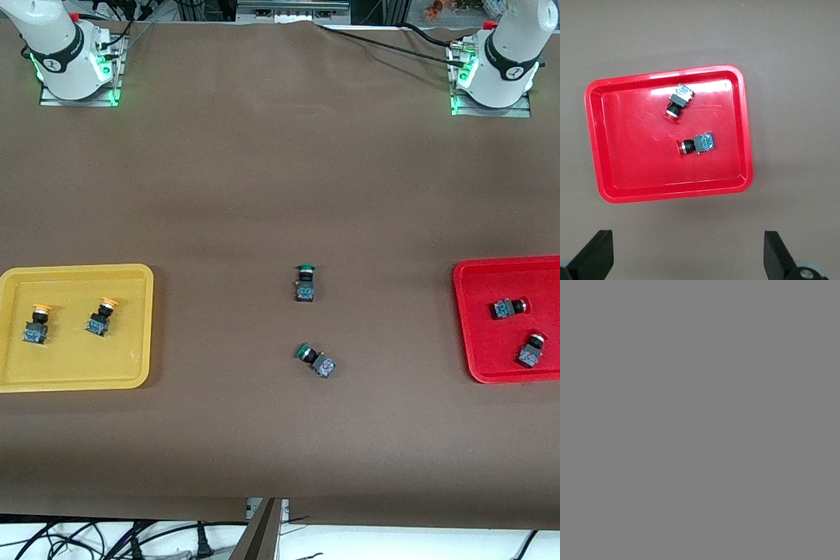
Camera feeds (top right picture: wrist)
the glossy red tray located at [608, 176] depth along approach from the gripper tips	38.8 centimeters
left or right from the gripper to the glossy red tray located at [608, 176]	left
